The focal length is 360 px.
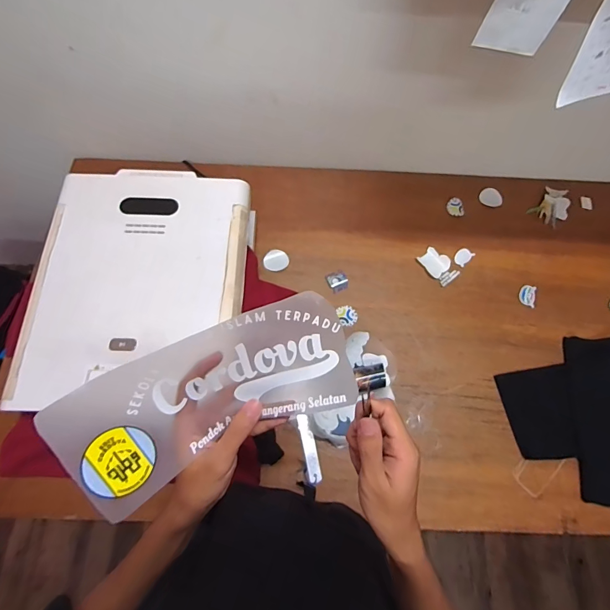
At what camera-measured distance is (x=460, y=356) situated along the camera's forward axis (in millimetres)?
852

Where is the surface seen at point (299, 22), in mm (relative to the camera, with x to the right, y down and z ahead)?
(-13, -631, 803)

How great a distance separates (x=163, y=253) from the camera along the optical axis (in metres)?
0.738

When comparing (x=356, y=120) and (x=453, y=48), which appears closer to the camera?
(x=453, y=48)

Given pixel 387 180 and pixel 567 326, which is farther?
pixel 387 180

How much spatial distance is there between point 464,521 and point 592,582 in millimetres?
1160

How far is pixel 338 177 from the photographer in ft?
3.460

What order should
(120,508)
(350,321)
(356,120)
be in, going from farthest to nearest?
(356,120), (350,321), (120,508)

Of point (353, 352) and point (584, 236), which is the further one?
point (584, 236)

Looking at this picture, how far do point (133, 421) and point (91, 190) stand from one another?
2.176ft

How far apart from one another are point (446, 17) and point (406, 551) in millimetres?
1001

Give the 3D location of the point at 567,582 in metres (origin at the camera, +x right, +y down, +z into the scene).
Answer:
(1.000, 1.059, 1.373)

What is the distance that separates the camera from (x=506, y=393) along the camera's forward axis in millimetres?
830

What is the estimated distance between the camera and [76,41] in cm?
130.5

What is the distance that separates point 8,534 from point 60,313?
3.993 ft

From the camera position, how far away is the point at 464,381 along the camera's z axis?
833 millimetres

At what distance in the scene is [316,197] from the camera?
1.015 meters

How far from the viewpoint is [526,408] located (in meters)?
0.816

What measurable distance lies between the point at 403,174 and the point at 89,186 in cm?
82.4

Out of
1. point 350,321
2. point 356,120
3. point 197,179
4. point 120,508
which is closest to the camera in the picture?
point 120,508

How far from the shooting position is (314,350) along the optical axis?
1.002 feet

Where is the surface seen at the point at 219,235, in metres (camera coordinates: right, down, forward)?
(-0.178, -0.145, 0.750)

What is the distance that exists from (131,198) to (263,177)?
1.319ft
